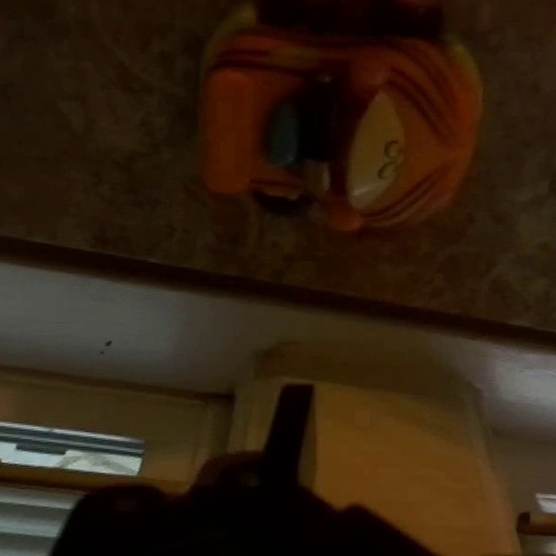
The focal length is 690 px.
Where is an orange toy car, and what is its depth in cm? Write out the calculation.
Location: (431, 131)
Opposite edges: (202, 90), (479, 122)
Span in pixels = √((479 − 202)² + (122 − 90)²) = 279 px
Actual span ≈ 11.0 cm
Depth = focal length × actual span / span in pixels = 690 × 11.0 / 279 = 27.2 cm
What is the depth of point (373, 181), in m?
0.27
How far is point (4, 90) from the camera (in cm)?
30.7
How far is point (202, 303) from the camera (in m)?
0.43
